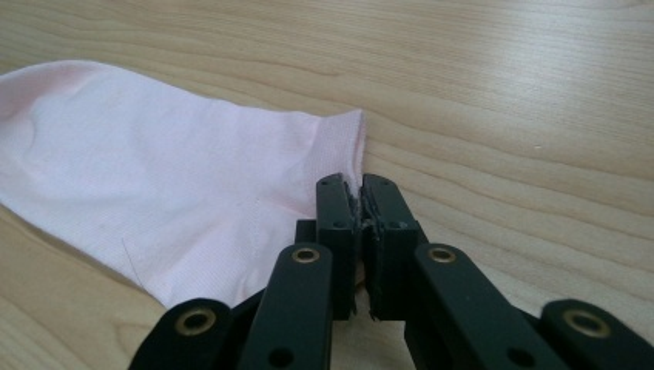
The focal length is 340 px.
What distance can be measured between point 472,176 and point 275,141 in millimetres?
71

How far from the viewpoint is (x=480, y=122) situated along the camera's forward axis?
0.13 m

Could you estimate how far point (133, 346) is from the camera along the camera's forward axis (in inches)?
3.98

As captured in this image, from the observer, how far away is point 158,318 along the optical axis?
9.3 centimetres

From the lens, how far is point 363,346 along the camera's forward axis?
0.291 ft

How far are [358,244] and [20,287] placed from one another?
0.12 metres

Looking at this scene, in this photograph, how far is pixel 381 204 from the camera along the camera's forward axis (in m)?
0.08

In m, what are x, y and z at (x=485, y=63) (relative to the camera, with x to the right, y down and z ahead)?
(0.070, -0.054, 0.148)

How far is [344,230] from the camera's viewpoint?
7.5 cm

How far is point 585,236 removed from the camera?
0.10 m

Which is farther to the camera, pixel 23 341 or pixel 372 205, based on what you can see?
pixel 23 341

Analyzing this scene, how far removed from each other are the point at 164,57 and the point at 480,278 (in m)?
0.18

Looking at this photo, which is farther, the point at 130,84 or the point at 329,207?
the point at 130,84

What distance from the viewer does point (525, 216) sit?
10.9 cm

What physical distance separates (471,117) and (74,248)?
0.15m

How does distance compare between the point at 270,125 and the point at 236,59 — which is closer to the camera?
the point at 270,125

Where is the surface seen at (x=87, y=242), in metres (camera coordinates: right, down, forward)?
(-0.074, 0.018, 0.102)
